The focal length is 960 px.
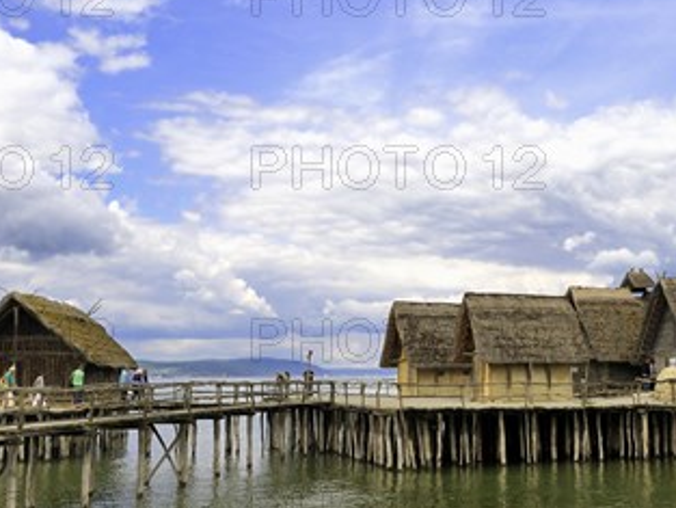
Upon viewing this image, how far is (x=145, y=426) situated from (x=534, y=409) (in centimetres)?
1274

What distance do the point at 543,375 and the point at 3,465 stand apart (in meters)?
19.3

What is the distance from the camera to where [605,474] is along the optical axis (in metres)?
30.9

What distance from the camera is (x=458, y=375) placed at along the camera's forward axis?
1548 inches

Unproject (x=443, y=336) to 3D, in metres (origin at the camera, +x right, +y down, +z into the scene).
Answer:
(4.42, 3.44, 39.73)

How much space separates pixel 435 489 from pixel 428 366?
33.3 ft

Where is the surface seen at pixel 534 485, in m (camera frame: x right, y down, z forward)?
(6.03, 7.12, 29.09)

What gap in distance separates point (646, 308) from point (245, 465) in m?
17.9

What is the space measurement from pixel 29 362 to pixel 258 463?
10303 mm

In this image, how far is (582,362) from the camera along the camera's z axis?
3699 centimetres

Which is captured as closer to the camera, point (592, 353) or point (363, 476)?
point (363, 476)

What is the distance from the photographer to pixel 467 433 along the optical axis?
3368 centimetres

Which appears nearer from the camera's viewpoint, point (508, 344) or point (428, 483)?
point (428, 483)

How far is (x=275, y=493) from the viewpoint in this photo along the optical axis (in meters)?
30.0

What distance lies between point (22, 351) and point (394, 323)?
594 inches

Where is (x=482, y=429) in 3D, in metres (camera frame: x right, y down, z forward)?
(5.45, 6.60, 35.81)

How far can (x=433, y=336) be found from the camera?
39660mm

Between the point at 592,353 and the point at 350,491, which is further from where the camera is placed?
the point at 592,353

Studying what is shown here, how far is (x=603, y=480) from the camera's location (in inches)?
1164

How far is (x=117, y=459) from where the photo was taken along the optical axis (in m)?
40.6

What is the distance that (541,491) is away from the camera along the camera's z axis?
27.9 meters
